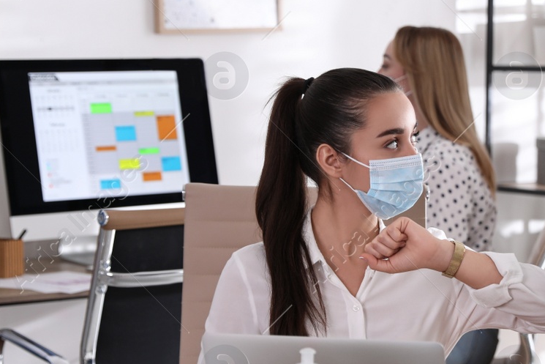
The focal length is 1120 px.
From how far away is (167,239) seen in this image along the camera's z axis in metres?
2.63

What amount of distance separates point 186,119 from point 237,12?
0.51 meters

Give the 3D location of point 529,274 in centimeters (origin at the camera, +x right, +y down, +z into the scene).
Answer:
(42, 15, 178)

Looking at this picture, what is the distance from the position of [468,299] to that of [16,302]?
4.56ft

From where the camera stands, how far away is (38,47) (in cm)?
348

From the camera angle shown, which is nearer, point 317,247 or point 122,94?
point 317,247

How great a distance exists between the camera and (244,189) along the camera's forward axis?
2.36 m

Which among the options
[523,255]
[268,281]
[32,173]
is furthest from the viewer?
[523,255]

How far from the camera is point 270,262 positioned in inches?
72.2

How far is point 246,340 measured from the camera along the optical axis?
1.37m

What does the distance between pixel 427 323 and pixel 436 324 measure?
2 cm

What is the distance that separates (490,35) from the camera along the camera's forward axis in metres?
4.42

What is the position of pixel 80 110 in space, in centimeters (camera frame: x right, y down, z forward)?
(-56, -21, 336)

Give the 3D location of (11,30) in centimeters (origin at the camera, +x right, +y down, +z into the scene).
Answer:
(-77, -45, 343)

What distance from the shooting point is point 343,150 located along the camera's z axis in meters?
1.93

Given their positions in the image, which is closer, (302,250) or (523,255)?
(302,250)

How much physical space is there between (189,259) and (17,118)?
1.13m

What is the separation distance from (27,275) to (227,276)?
1548 mm

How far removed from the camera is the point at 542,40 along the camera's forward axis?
14.4ft

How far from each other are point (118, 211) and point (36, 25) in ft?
3.70

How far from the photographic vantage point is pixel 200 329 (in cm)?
230

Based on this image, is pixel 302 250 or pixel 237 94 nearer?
pixel 302 250

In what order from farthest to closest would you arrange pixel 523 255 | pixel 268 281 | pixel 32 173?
pixel 523 255 > pixel 32 173 > pixel 268 281
